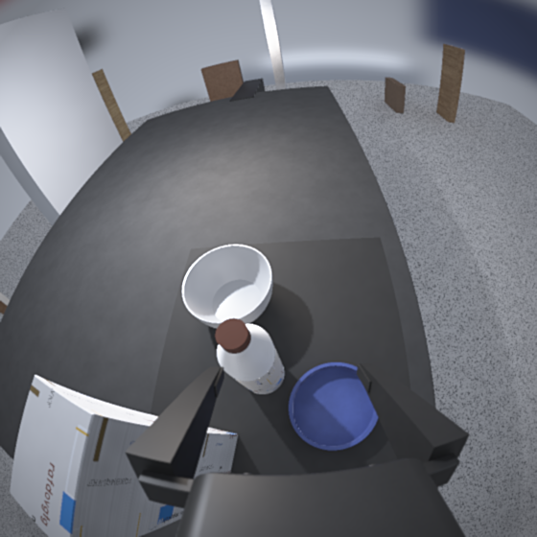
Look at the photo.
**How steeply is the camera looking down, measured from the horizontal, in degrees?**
about 52°

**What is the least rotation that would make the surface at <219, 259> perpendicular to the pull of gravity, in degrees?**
about 78°

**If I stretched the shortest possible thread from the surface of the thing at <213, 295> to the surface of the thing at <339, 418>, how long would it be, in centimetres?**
about 10.3 cm

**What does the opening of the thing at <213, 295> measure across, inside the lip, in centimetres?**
about 13.3 cm

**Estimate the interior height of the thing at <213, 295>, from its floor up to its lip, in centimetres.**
about 6.1 cm

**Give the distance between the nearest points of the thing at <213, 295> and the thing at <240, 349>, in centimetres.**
about 3.1 cm

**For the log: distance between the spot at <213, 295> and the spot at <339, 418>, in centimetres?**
about 27.7 cm

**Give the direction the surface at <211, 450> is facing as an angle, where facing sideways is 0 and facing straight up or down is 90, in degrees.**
about 0°

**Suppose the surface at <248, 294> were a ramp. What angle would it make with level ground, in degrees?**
about 0°

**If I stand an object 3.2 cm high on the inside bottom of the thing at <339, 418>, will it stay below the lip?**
no

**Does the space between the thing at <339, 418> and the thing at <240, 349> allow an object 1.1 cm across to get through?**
yes

